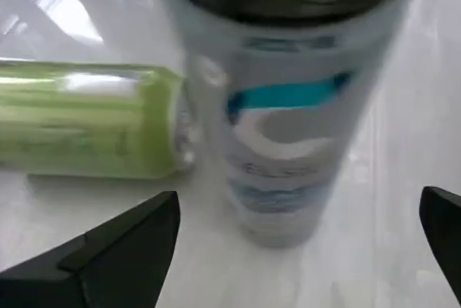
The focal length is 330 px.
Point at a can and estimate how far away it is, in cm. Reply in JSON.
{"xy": [46, 118], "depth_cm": 16.6}
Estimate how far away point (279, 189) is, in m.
0.120
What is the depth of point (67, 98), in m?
0.166
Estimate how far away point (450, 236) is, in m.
0.093
